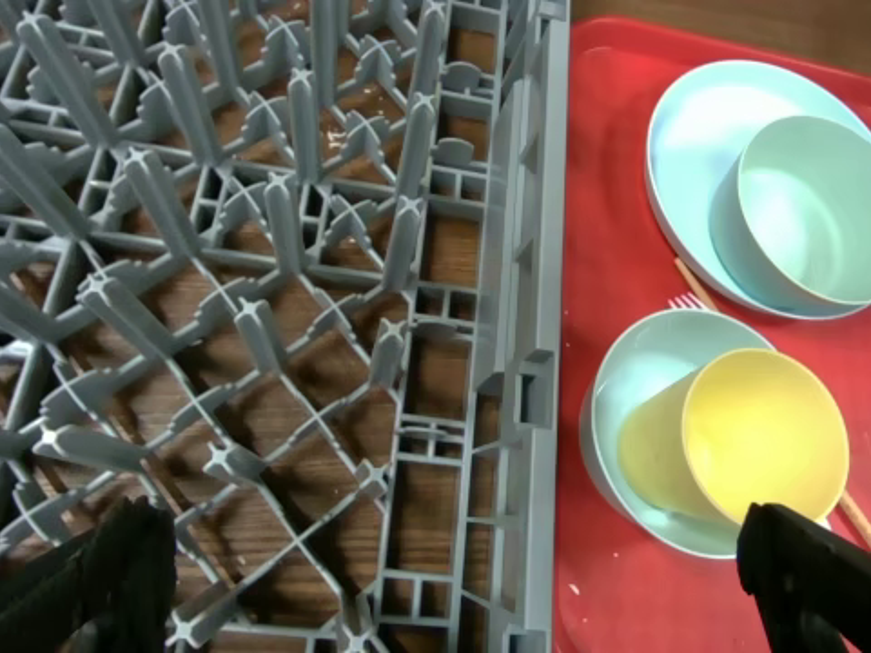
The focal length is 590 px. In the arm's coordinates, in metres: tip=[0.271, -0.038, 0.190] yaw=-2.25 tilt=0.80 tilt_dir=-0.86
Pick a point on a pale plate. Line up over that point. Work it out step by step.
Pale plate: at (697, 135)
Where the gripper would land: (383, 530)
Error right in the picture ~ 0.194 m
Error up in the picture ~ 0.250 m
Picture right, in the arm's axes = (cos(yaw), sin(yaw)) = (cos(-2.25), sin(-2.25)) = (-0.628, -0.778)
Picture up, in the arm's axes = (-sin(yaw), cos(yaw)) = (0.778, -0.628)
Move = error right * picture right + error up * picture up = 0.194 * (-0.628, -0.778) + 0.250 * (0.778, -0.628) = (0.073, -0.308) m
Goal = tip + move = (0.271, -0.038) + (0.073, -0.308) = (0.344, -0.346) m
Distance to move = sqrt(0.073**2 + (-0.308)**2) = 0.317 m
Lined up to begin with (within 0.02 m)? 0.317 >= 0.02, so no
